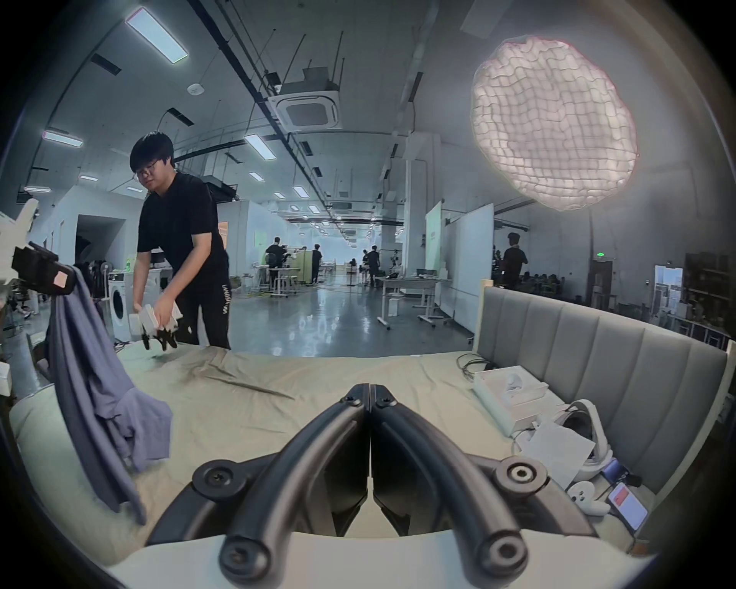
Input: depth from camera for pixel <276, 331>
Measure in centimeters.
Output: 285.3 centimeters
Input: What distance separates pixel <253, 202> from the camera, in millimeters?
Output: 6508 millimeters
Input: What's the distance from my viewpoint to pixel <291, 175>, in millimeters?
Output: 6693 millimeters
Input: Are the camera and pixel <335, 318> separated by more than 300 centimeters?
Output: yep
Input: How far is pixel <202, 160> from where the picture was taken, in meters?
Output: 4.822 meters
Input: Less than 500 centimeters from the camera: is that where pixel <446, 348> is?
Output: yep
